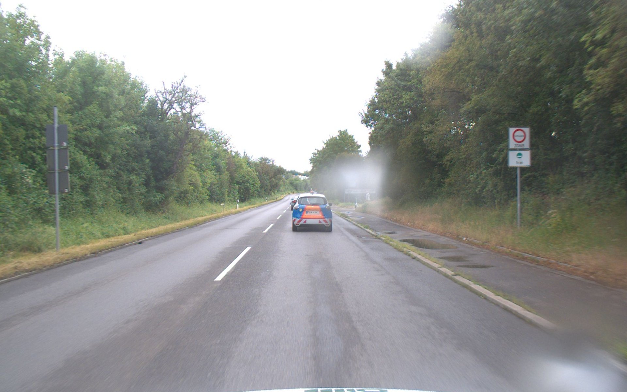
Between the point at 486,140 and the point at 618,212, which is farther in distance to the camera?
the point at 486,140

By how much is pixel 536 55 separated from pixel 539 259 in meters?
4.47

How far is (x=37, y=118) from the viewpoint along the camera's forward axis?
20.5 meters

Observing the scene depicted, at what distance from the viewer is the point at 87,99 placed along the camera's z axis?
2709 centimetres

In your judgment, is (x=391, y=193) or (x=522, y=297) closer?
(x=522, y=297)

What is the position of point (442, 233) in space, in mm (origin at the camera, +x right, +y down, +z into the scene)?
(4492, 1400, 19045)

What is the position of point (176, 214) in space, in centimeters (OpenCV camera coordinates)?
(-1032, 151, 3825)

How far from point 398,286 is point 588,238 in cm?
475

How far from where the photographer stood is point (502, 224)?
50.3ft

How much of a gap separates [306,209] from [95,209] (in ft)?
37.7

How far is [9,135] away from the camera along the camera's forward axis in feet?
64.3

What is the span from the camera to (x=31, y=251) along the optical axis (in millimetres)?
15584

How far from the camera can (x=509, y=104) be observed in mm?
17078

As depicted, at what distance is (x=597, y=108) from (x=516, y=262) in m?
3.70

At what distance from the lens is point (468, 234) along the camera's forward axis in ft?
55.2

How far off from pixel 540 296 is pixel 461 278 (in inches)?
74.4

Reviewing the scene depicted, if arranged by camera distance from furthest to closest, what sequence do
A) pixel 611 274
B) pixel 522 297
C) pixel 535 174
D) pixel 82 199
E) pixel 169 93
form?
pixel 169 93 > pixel 82 199 > pixel 535 174 > pixel 611 274 > pixel 522 297

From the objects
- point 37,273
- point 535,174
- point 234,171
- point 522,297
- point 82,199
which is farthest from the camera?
point 234,171

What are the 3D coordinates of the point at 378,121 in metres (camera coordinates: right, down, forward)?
(3.79, -4.32, 33.27)

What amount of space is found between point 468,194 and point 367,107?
1741 cm

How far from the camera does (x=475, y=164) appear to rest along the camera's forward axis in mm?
21082

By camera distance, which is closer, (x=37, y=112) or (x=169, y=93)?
(x=37, y=112)

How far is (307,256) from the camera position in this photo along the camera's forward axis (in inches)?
505
